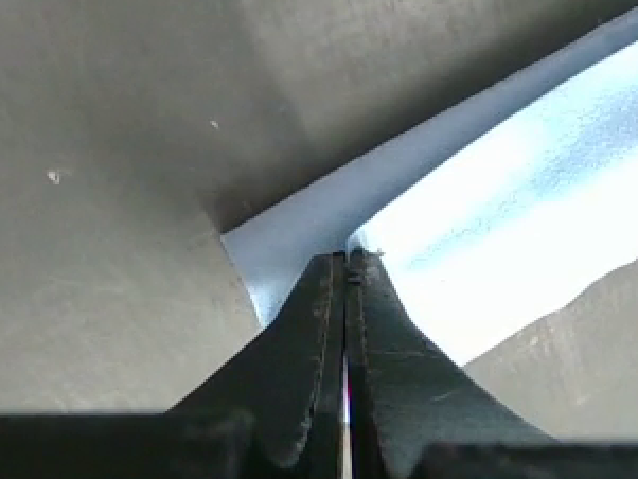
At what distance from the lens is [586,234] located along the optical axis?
0.19 metres

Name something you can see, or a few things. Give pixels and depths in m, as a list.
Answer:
- cloth [588,179]: 0.176 m

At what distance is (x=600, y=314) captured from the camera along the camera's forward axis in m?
0.22

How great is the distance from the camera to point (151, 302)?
0.536 feet

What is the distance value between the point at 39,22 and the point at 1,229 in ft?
0.12

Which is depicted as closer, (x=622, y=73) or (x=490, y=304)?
(x=622, y=73)

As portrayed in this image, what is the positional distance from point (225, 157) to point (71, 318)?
43mm

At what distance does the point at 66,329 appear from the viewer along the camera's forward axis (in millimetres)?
160

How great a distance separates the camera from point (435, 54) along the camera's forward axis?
15.5 cm

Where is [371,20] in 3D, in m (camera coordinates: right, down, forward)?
(0.010, -0.039, 0.146)

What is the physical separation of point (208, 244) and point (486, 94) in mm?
62

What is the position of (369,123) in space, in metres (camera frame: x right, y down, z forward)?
(0.010, -0.022, 0.158)

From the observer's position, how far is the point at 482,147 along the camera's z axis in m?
0.16

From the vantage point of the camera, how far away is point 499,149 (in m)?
0.16

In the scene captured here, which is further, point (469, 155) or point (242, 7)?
point (469, 155)

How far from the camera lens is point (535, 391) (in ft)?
0.74

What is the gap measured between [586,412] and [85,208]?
16.1cm

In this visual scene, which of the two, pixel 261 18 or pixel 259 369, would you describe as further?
pixel 261 18
